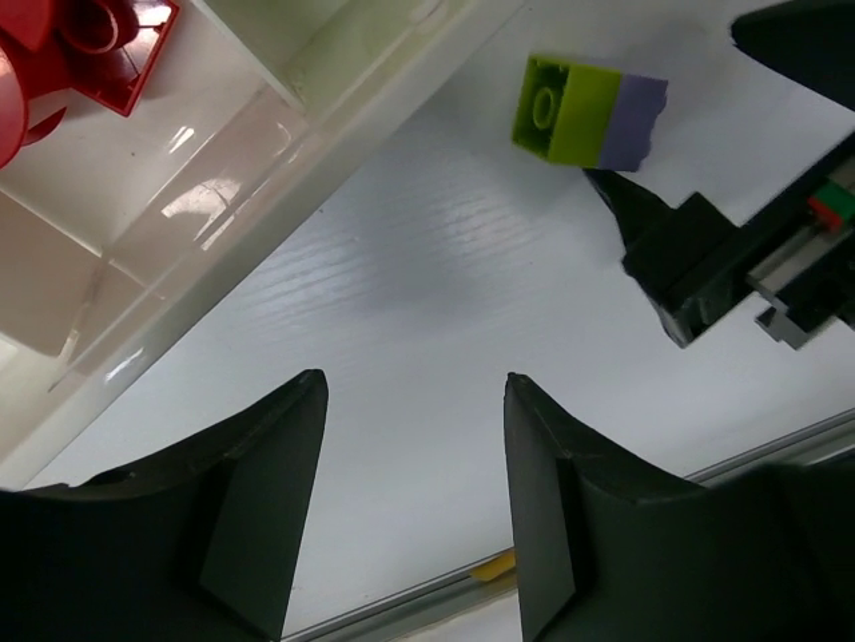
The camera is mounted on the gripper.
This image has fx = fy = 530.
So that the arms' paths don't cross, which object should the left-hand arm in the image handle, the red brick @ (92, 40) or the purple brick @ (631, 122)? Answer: the red brick
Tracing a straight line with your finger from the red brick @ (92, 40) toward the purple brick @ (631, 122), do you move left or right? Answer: right
